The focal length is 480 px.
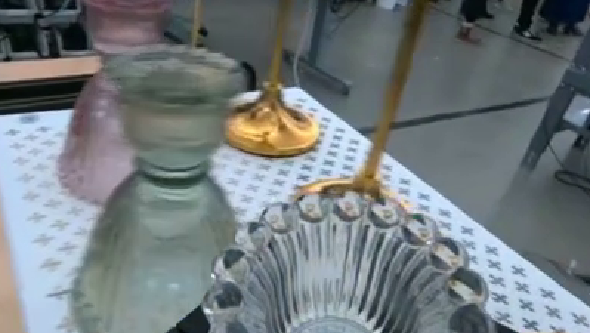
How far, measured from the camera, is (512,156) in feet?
8.648

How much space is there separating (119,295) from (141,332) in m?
0.014

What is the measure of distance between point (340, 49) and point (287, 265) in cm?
374.3

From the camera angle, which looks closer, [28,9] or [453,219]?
[453,219]

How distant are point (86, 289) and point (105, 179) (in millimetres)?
76

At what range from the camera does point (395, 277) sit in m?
0.087

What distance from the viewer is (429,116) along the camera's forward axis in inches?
115.11

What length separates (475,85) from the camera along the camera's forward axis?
351.5 centimetres

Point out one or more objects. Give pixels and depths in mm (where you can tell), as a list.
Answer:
- clear glass holder (337, 304)
- beaded cup (240, 290): 80 mm

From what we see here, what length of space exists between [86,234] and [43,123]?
0.105m

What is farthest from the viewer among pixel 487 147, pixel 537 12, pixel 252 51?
pixel 537 12

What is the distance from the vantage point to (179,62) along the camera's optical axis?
0.141 meters

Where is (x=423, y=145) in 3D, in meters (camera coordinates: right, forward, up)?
(0.675, 2.566, 0.105)

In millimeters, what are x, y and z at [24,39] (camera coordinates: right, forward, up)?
(-1093, 1912, 513)

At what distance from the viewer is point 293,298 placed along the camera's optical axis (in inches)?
3.52

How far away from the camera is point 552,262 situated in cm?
188.3

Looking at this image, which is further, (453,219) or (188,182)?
(453,219)

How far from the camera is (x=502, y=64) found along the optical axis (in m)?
4.079
